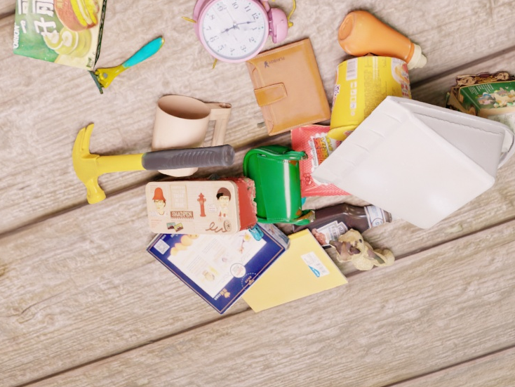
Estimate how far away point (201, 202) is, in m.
0.992
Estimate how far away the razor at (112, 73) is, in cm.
97.3
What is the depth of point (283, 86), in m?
0.993
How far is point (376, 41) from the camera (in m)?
0.953
